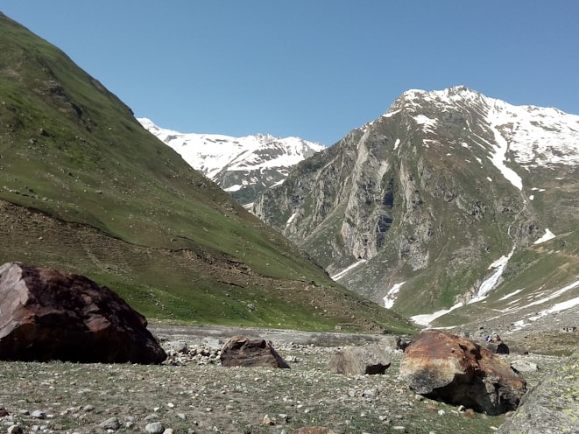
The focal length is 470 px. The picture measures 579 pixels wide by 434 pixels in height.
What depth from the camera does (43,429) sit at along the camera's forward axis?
14.3 m

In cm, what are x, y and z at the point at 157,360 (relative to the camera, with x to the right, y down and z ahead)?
(-835, 923, 3050)

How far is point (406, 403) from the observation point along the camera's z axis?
71.8 feet

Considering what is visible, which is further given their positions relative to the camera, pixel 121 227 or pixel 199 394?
pixel 121 227

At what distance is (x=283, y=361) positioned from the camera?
32.5m

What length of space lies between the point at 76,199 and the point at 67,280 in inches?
2310

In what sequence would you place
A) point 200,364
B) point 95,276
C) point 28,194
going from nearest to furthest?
point 200,364
point 95,276
point 28,194

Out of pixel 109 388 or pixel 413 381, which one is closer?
pixel 109 388

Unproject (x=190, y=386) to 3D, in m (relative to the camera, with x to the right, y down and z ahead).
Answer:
(-4.41, 7.71, 21.35)

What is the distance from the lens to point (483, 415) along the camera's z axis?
22.2 metres

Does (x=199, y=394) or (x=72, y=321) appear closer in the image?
(x=199, y=394)

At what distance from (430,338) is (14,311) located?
2254cm

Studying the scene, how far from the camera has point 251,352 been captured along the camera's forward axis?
105 feet

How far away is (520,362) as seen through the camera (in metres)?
37.1

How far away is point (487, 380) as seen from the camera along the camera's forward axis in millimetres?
22886

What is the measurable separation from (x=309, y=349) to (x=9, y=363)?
28.4 metres

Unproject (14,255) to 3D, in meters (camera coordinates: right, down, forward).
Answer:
(-33.95, 5.01, 62.09)

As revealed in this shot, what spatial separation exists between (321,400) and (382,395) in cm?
404

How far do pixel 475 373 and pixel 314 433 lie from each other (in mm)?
12476

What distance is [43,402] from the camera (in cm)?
1693

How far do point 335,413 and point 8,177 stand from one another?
76.8 meters

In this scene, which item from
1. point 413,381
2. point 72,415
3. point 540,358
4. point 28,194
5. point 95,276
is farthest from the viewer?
point 28,194

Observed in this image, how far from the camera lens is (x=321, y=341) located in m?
58.0
